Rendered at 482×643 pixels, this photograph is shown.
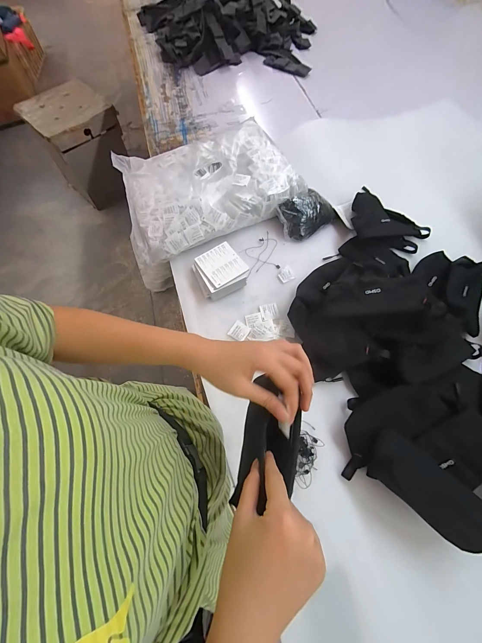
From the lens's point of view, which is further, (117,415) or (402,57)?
(402,57)

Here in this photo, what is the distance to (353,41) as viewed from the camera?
4.840 ft

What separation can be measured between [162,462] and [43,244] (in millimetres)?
2043

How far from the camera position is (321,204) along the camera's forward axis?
0.73 metres

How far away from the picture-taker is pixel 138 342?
33.5 centimetres

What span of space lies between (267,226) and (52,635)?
749 millimetres

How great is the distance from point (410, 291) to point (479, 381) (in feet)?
0.69

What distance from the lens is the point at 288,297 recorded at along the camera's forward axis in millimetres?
673

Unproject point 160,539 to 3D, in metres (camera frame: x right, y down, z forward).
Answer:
(-0.070, 0.191, 0.243)

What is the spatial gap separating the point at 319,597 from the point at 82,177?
2174 mm

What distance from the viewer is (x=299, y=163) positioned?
1.01 metres

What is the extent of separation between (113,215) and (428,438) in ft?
6.76

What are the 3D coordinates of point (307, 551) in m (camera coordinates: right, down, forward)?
(0.052, 0.179, 0.217)

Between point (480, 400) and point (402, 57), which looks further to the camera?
point (402, 57)

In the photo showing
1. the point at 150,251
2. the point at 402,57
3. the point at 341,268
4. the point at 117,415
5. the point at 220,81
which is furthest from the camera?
the point at 402,57

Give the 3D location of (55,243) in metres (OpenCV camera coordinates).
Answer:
(-1.206, -0.505, 1.812)

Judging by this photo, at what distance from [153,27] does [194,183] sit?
117.0 cm

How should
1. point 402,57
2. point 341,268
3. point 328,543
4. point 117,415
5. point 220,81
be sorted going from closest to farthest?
point 117,415 → point 328,543 → point 341,268 → point 220,81 → point 402,57

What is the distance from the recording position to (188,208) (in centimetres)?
67.7

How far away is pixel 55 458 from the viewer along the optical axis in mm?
183

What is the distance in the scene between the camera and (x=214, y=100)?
1051mm

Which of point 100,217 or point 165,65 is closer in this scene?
point 165,65

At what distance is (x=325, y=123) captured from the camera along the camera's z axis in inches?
35.97
